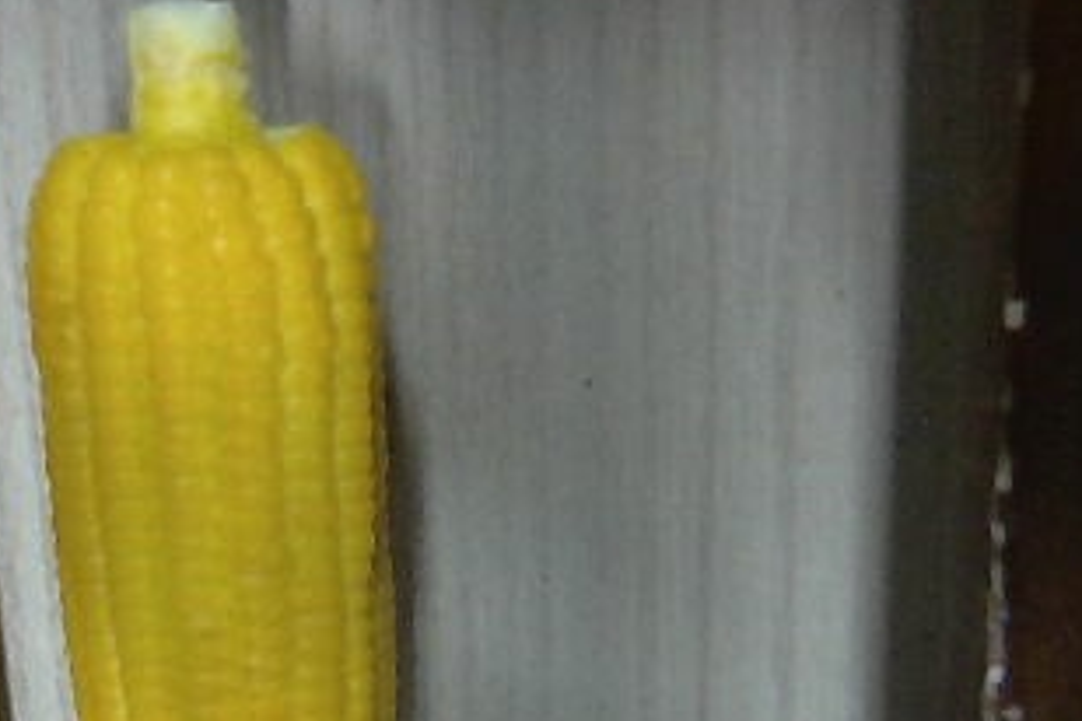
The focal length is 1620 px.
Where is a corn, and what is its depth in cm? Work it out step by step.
Location: (204, 306)
Endpoints: (69, 621), (391, 603)
Size in pixels = sqrt((391 - 69)^2 + (621 - 603)^2) = 323 px
Actual size: about 4.5 cm
Depth = focal length * actual size / size in pixels = 1620 * 4.5 / 323 = 22.6 cm
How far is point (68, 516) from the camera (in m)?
0.224
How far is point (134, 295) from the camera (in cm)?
21.0
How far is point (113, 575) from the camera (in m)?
0.221
